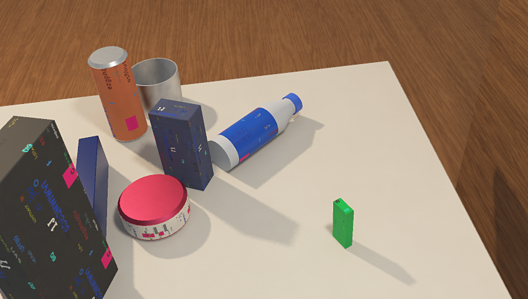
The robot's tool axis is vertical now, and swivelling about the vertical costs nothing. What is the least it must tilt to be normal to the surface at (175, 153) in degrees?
90
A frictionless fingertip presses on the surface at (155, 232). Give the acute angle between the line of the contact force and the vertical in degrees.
90
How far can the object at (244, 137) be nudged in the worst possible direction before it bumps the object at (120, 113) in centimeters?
11.9
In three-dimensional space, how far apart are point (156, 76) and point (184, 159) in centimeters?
23.7
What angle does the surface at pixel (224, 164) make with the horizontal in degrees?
90
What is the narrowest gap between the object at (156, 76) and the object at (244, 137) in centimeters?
12.1
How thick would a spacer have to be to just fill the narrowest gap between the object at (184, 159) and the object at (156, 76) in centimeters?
11.4
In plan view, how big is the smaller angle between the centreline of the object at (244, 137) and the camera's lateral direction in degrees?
46
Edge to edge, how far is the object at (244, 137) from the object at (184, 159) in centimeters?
1.4
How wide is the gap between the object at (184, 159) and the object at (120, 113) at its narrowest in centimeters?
9.1
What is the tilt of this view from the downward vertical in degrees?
49
